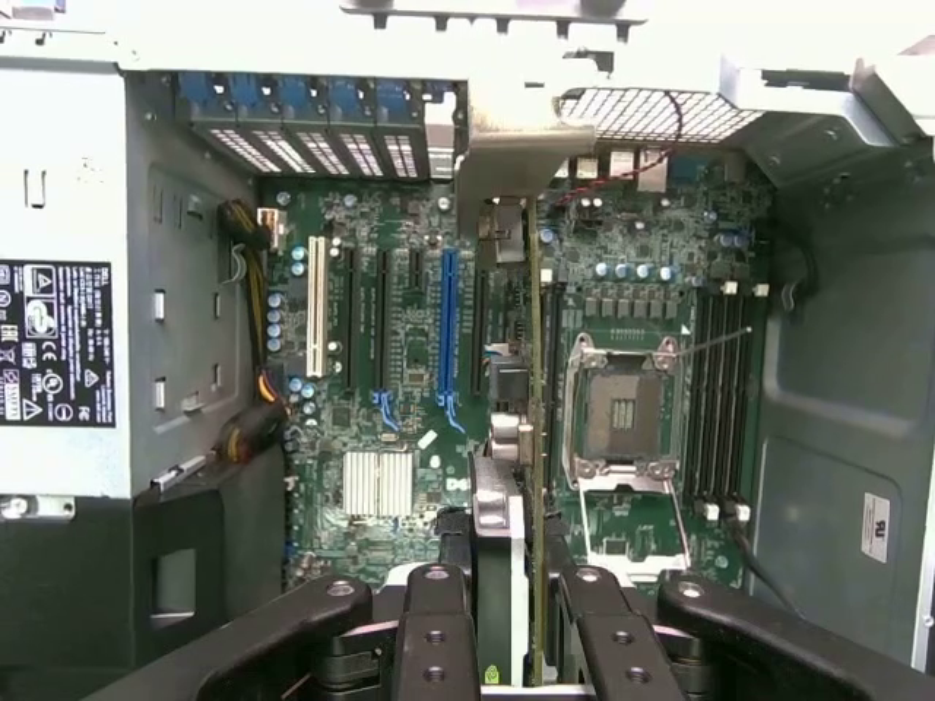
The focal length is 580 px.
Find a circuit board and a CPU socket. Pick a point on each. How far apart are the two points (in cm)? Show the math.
Circuit board: pixel (401, 263), depth ≈ 36.5 cm
CPU socket: pixel (615, 446), depth ≈ 37.5 cm
Difference in the image plane ≈ 18.2 cm
Depth difference = 37.5 - 36.5 = 1.0 cm
Total distance = √(difference in the image plane² + depth difference²) = √(18.2² + 1.0²) = 18.2 cm
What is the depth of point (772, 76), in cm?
23.4
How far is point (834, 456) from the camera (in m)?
0.31
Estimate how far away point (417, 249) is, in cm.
36.2
